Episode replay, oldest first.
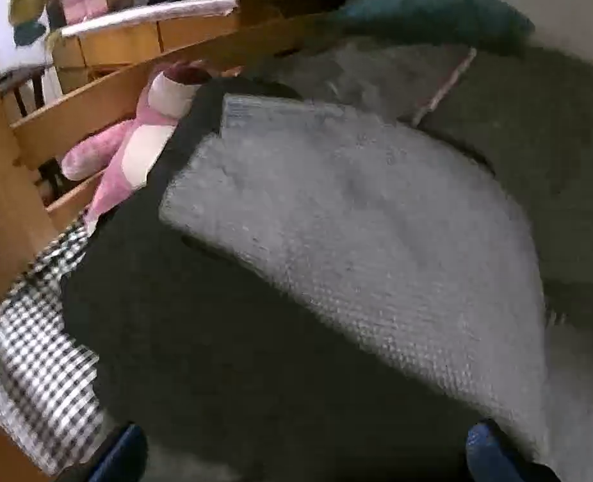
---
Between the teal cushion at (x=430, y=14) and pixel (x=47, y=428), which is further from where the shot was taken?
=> the teal cushion at (x=430, y=14)
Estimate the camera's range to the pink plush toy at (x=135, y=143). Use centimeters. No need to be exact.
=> roughly 49 cm
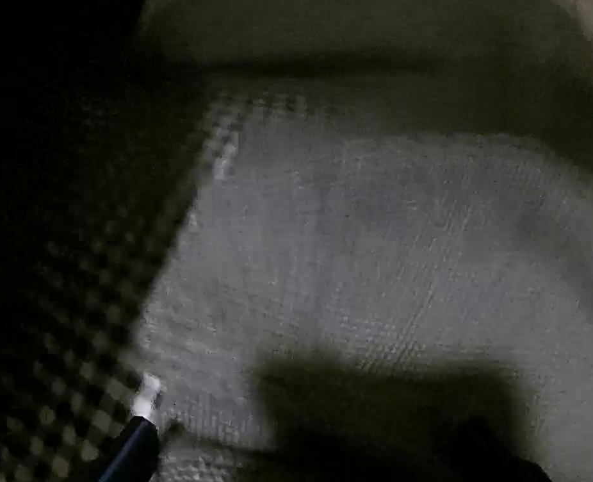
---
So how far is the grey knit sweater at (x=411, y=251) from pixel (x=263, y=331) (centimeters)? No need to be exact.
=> roughly 8 cm
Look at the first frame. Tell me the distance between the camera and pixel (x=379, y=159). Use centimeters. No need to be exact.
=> roughly 17 cm
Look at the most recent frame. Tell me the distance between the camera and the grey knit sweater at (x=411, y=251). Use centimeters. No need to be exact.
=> roughly 17 cm
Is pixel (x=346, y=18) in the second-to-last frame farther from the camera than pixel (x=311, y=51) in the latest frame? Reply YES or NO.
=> YES
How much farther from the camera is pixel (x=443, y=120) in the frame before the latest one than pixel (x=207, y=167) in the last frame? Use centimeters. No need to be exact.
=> 32 cm
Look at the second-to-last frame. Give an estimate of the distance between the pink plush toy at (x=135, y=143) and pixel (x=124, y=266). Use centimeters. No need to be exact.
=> roughly 38 cm
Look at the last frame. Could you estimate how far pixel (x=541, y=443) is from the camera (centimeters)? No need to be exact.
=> roughly 11 cm
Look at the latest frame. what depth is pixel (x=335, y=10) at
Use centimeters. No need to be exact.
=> roughly 25 cm
